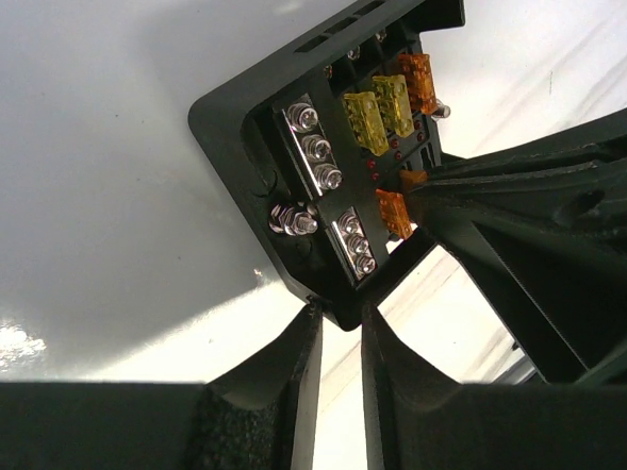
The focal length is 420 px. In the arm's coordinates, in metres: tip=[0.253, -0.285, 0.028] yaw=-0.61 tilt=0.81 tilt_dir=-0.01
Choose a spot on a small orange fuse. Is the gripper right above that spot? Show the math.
Small orange fuse: at (391, 202)
Going straight down, the gripper lands at: (308, 296)
Error right in the picture ≈ 0.026 m
Error up in the picture ≈ 0.036 m
Picture right, in the arm's axes = (cos(yaw), sin(yaw)) = (cos(-0.61), sin(-0.61)) = (0.820, -0.573)
Picture up, in the arm's axes = (-sin(yaw), cos(yaw)) = (0.573, 0.820)
Move = error right × picture right + error up × picture up = 0.026 × (0.820, -0.573) + 0.036 × (0.573, 0.820) = (0.042, 0.015) m
Target = tip + move = (0.253, -0.285) + (0.042, 0.015) = (0.295, -0.270) m
Length of the move = √(0.042² + 0.015²) = 0.045 m
Lined up (within 0.02 m)? 0.045 ≥ 0.02, so no
